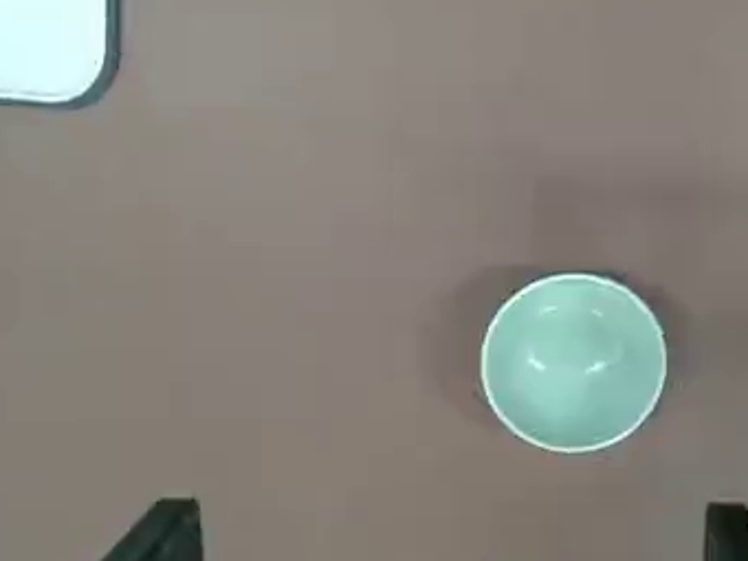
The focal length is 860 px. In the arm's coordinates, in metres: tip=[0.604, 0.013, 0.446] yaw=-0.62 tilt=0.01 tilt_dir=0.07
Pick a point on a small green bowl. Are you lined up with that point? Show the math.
Small green bowl: at (575, 344)
Going straight down, the gripper lands at: (498, 235)
Gap right in the picture ≈ 0.054 m
Gap up in the picture ≈ -0.073 m
Picture right, in the arm's axes = (cos(yaw), sin(yaw)) = (cos(-0.62), sin(-0.62)) = (0.814, -0.581)
Picture up, in the arm's axes = (-sin(yaw), cos(yaw)) = (0.581, 0.814)
Move = gap right * picture right + gap up * picture up = 0.054 * (0.814, -0.581) + (-0.073) * (0.581, 0.814) = (0.002, -0.091) m
New position = tip + move = (0.604, 0.013) + (0.002, -0.091) = (0.606, -0.078) m
Distance to move = sqrt(0.002^2 + (-0.091)^2) = 0.091 m
Lined up (within 0.02 m)? 0.091 >= 0.02, so no
